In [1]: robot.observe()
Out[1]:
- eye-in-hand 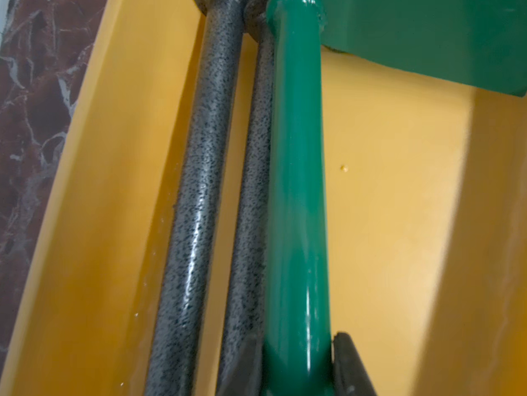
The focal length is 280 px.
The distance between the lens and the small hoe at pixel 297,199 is 9.6 cm.
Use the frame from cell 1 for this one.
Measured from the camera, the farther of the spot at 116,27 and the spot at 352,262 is the spot at 352,262.
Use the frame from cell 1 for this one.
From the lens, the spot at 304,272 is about 8.8 cm away.
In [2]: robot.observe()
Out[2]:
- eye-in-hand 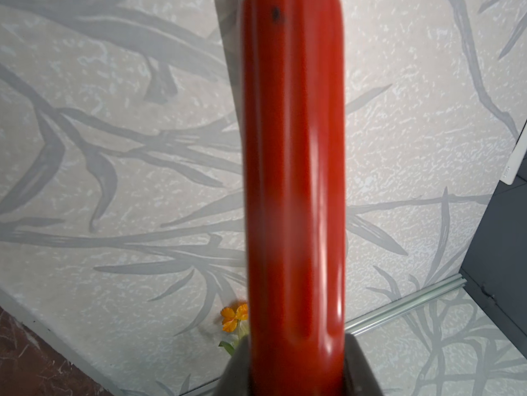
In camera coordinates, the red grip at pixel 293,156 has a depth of 5.9 cm.
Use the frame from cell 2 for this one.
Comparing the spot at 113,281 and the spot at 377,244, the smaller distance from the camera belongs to the spot at 113,281.
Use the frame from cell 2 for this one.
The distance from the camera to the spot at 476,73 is 43.8 cm.
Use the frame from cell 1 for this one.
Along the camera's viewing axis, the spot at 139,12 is 14.8 cm out.
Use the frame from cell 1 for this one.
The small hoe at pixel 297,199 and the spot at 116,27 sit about 12.0 cm from each other.
